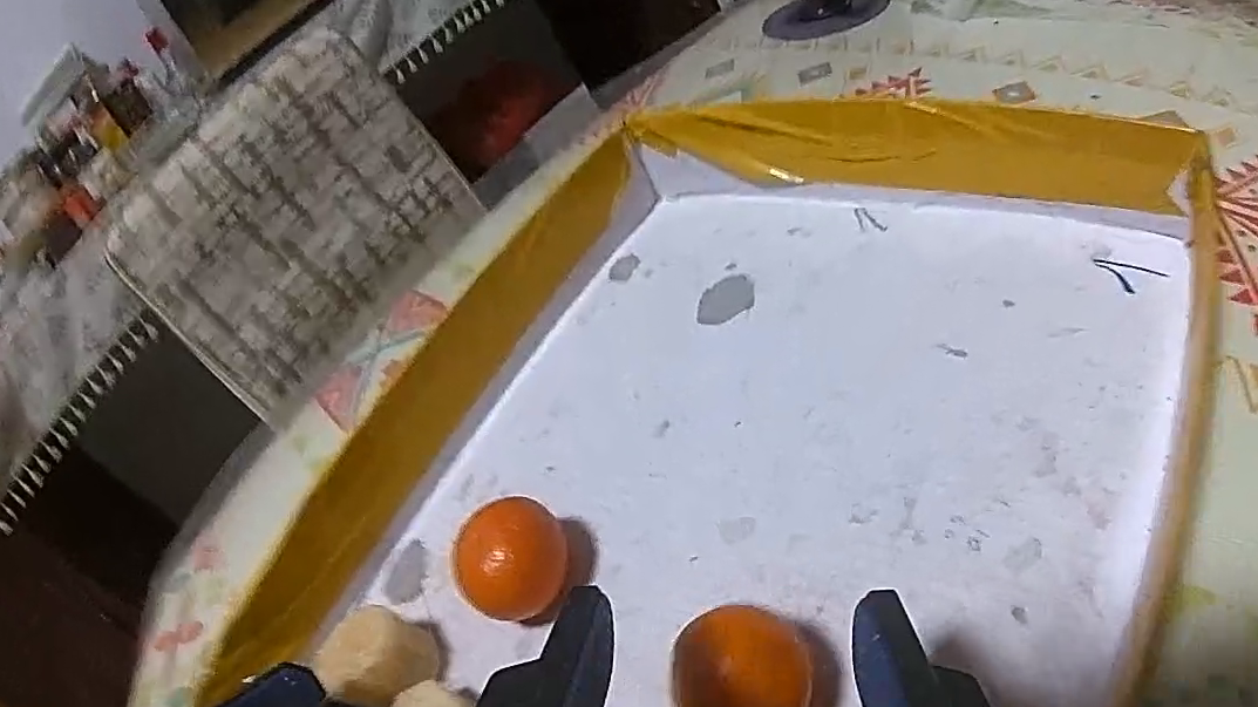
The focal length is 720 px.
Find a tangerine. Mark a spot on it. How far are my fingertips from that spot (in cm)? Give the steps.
Where the fingertips would meet: at (733, 618), depth ≈ 12.9 cm
Tangerine: at (514, 550), depth ≈ 18.4 cm
Forward = object depth − fingertip depth = 18.4 − 12.9 = 5.5 cm
Right of the fingertips ≈ -5.8 cm
Down from the fingertips ≈ -0.2 cm
Straight-line distance = √(forward² + right² + down²) = √(5.5² + (-5.8)² + (-0.2)²) = 8.0 cm
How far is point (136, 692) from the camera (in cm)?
25.5
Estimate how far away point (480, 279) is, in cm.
25.2
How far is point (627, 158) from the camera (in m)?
0.292
